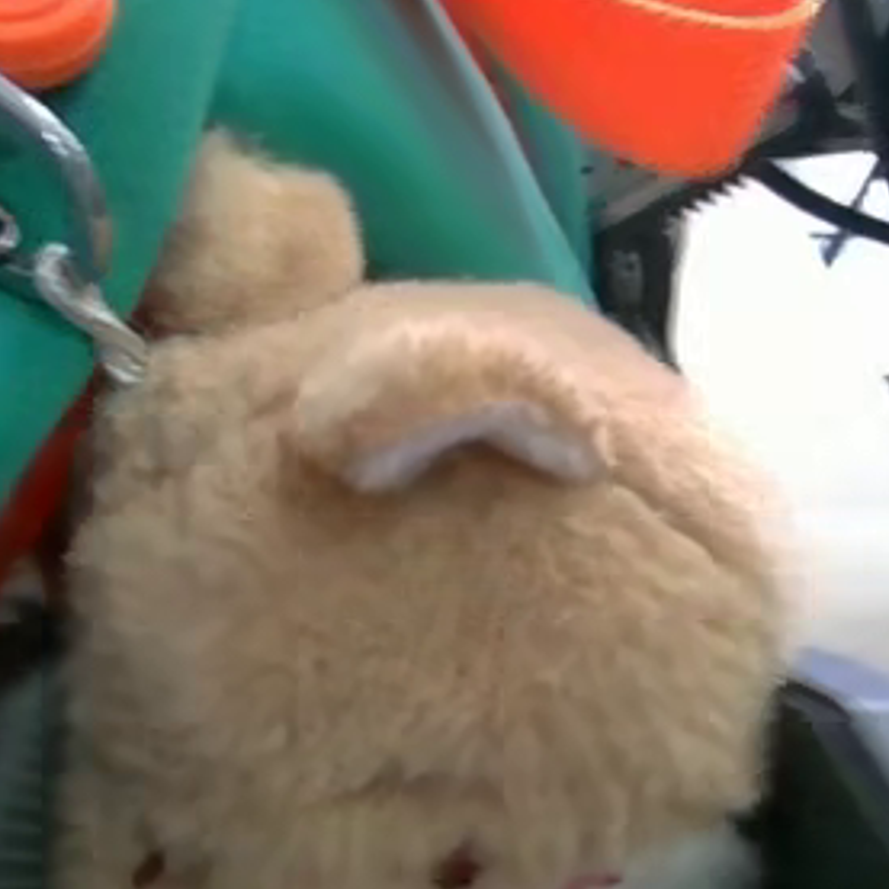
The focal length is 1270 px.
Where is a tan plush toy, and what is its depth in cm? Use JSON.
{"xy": [396, 730], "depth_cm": 8.1}
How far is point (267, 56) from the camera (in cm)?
10.1
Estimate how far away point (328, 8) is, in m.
0.104
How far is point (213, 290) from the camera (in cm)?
8.9
